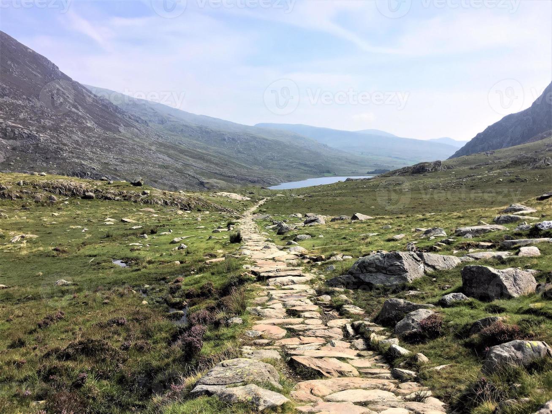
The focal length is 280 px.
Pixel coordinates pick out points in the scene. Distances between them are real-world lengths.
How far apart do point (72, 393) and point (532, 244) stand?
2202 cm

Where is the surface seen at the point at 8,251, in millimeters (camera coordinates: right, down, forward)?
(-26436, 4406, 27844)

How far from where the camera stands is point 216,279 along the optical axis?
738 inches

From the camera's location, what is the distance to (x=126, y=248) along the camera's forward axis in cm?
3006

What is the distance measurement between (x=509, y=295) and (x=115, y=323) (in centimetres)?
1711

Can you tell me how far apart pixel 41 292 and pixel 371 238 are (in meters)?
25.7

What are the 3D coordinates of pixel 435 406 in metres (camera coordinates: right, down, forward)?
(3.47, 4.34, 6.13)

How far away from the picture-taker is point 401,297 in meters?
12.8

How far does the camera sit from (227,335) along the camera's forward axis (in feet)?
35.0

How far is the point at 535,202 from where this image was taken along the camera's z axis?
105 ft

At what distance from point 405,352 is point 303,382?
335 cm

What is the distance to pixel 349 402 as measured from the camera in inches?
255

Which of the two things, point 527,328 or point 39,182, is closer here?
point 527,328

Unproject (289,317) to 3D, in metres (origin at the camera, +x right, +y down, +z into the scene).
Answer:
(0.57, 4.79, 12.26)

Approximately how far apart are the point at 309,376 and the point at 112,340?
932 centimetres

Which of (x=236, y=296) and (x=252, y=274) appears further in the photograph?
(x=252, y=274)

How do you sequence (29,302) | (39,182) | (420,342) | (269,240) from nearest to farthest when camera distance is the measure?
(420,342) → (29,302) → (269,240) → (39,182)

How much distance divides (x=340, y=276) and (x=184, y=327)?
28.0 feet

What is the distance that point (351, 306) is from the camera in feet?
42.3

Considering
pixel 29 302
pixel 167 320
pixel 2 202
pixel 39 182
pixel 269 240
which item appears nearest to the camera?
pixel 167 320

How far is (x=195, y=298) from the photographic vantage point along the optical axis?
16.5 metres

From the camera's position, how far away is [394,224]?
34.6 meters

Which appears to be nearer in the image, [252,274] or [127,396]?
[127,396]
